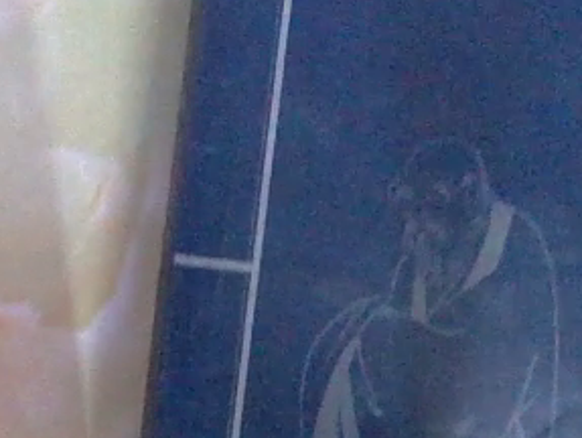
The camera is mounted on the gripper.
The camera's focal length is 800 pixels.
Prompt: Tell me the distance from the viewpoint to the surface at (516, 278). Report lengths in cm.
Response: 9.6 centimeters

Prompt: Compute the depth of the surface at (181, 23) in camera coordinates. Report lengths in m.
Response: 0.095 meters

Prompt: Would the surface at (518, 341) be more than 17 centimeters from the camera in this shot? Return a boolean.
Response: false

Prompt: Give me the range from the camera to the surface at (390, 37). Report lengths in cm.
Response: 9.4 centimeters

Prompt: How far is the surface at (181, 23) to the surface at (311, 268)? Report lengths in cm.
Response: 3.3 centimeters

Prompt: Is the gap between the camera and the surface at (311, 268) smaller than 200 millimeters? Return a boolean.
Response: true

